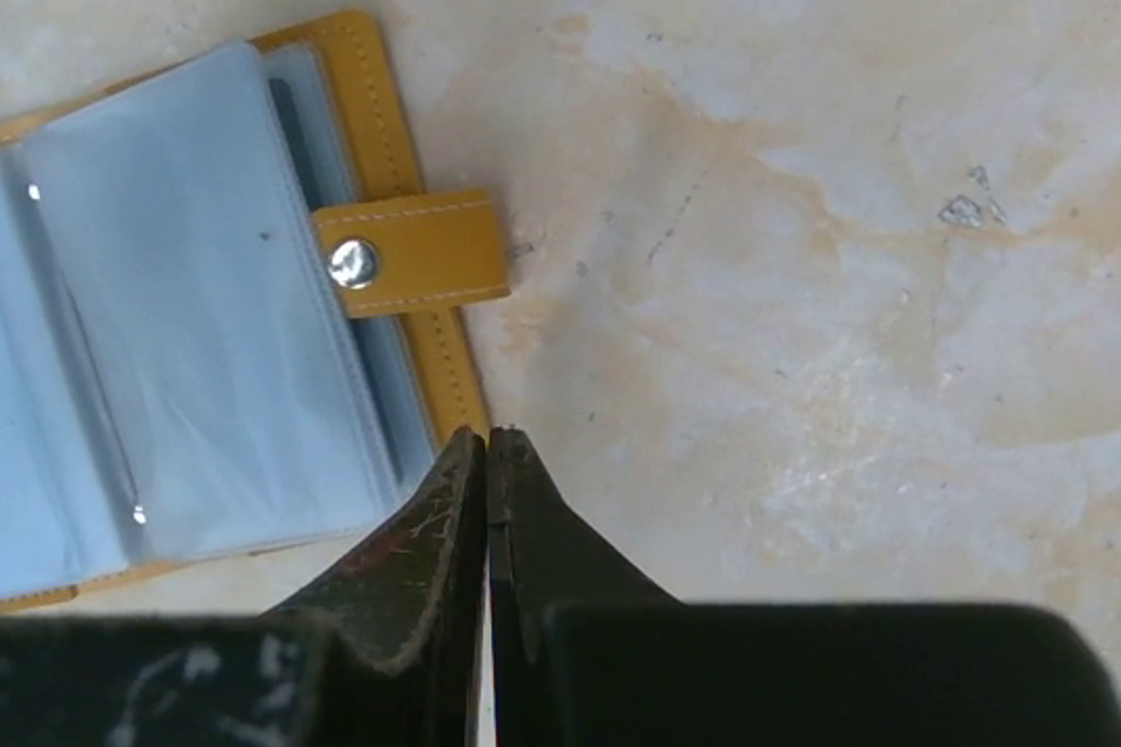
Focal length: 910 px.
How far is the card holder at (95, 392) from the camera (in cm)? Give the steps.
Real span ~ 9.7 cm
Edge pixels: (63, 106), (212, 555)
Apparent span = sqrt((212 - 63)**2 + (555 - 106)**2) = 473 px
Depth = focal length * real span / apparent span = 910 * 9.7 / 473 = 18.7 cm
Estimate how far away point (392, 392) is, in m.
0.185
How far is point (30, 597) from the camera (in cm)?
20.3
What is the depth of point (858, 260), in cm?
17.6
